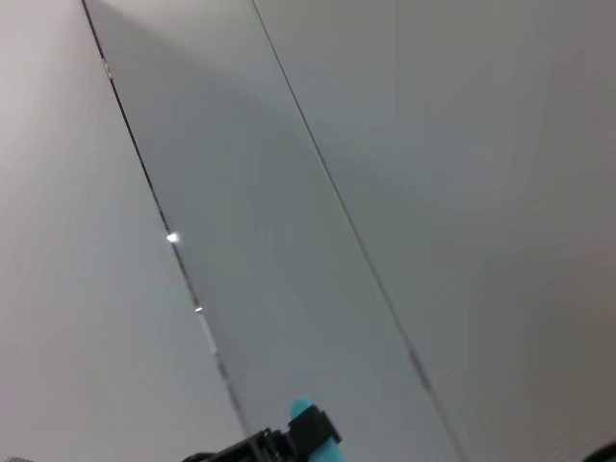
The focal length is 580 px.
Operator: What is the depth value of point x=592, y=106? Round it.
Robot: about 49 cm
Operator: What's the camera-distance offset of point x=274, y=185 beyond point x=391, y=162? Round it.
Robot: about 15 cm
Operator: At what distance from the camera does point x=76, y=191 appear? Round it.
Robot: about 96 cm
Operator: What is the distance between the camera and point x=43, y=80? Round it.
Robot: about 101 cm
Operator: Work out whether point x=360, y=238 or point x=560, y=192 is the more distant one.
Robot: point x=360, y=238
